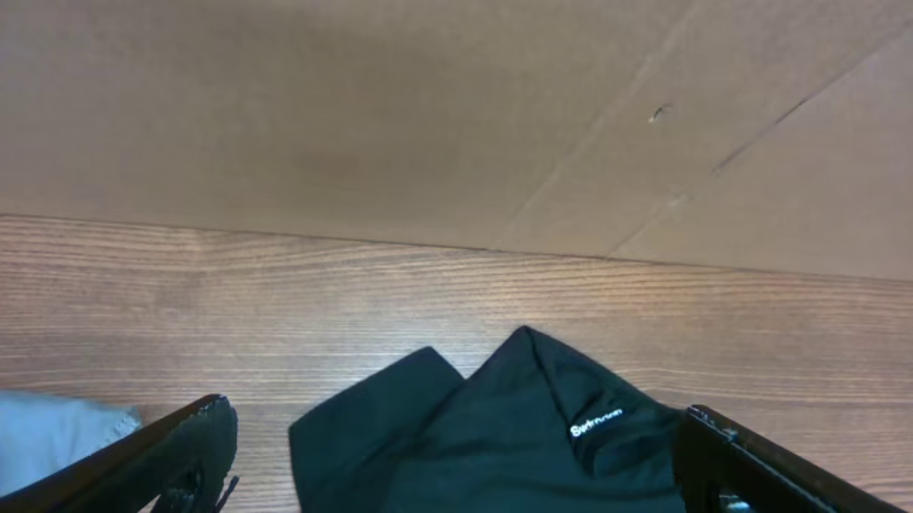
Query: Sideways move to line up with the dark fabric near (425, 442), please.
Result: Left: 3.0 cm.
Query: What's the along-axis gap between the gripper tips and the dark fabric?
Result: Approx. 22.7 cm.
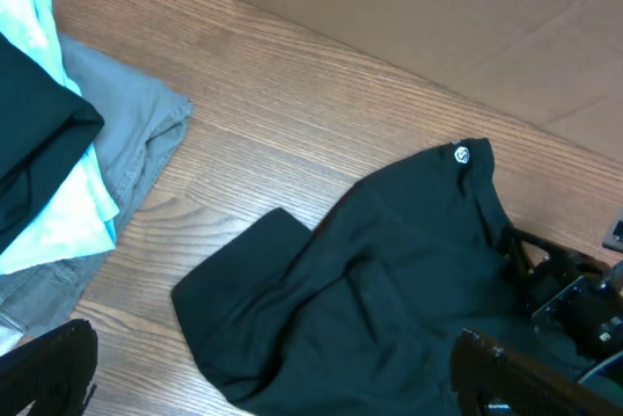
Query: Sideways move to line up with the dark fabric near (325, 315), please.
Result: Right: 5.0 cm.
Query: What's the along-axis gap between the gripper tips and the dark fabric near (325, 315)?
Result: Approx. 22.8 cm.
